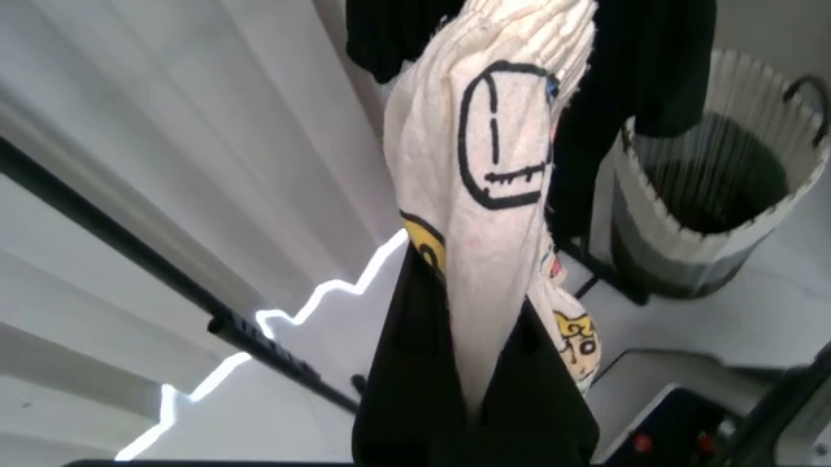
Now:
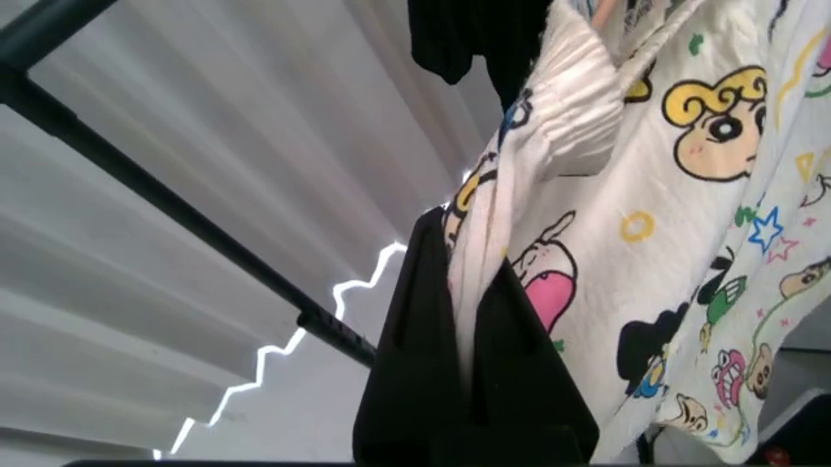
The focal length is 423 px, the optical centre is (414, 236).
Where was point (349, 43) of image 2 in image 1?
[279, 30]
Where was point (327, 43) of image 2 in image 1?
[255, 26]
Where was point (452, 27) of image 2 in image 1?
[387, 32]
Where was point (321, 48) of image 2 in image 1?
[248, 31]
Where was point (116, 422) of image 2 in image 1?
out of view
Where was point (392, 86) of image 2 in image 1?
[321, 79]
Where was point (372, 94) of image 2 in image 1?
[299, 84]
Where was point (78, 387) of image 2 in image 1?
out of view
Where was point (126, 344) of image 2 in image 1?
out of view
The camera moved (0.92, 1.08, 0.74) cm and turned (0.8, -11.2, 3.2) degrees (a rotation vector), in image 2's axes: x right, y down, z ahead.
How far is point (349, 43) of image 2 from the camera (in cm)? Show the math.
Match in image 1: (279, 30)
Lens distortion: small
Without the rotation = (279, 30) rotated by (-0.8, 11.2, -3.2) degrees = (356, 51)
Shift in y = 51 - 43 = 8 px, too small to triangulate
Depth by eye ≈ 84.6 cm
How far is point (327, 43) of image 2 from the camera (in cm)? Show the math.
Match in image 1: (255, 26)
Lens distortion: small
Without the rotation = (255, 26) rotated by (-0.8, 11.2, -3.2) degrees = (334, 51)
Shift in y = 51 - 43 = 8 px, too small to triangulate
Depth by eye ≈ 82.6 cm
